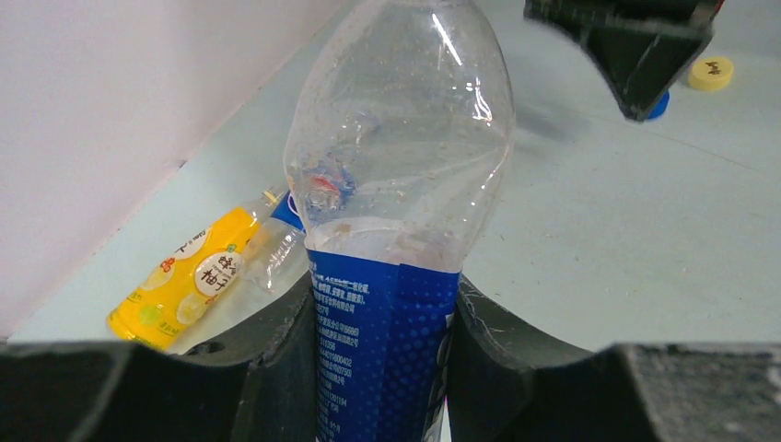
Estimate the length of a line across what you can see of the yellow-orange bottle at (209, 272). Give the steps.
Real size ≈ 6.3 cm
Edge pixels: (183, 245), (226, 289)
Apparent size = √((226 - 183)² + (289 - 245)²) = 62 px
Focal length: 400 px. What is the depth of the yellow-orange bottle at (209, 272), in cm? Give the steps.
Depth = focal length · real size / apparent size = 400 · 6.3 / 62 = 40.6 cm
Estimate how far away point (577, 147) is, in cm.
36.4
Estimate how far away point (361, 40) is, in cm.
10.0
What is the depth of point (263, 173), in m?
0.52
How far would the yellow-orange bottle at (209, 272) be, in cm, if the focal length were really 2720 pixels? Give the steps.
Depth = focal length · real size / apparent size = 2720 · 6.3 / 62 = 276.4 cm
